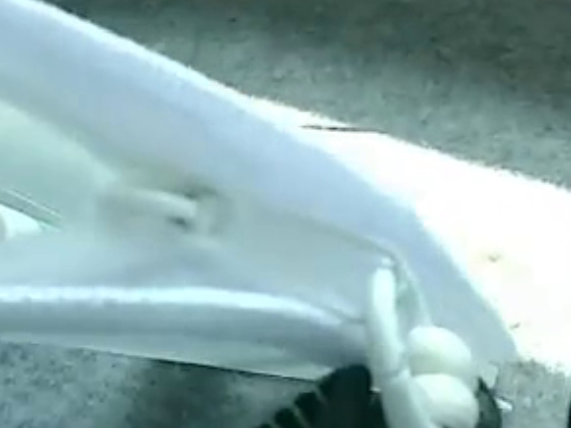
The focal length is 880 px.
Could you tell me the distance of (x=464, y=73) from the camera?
411 mm

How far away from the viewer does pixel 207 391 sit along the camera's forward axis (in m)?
0.300

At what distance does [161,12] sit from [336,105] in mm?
134

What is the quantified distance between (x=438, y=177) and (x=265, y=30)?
5.83 inches

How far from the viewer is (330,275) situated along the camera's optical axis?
0.430 feet

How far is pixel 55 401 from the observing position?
12.13 inches

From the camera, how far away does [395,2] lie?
0.465 m

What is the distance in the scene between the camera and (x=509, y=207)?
13.41 inches

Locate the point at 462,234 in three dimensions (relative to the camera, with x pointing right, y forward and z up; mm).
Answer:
(67, 333, -8)

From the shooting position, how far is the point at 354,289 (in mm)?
131

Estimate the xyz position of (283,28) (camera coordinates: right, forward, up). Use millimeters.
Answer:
(-1, 462, 95)

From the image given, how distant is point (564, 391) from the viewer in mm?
274

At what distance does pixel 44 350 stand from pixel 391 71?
19.9 centimetres

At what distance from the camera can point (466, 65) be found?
41.5 cm

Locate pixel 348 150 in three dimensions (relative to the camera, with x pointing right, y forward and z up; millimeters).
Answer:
(27, 381, 28)
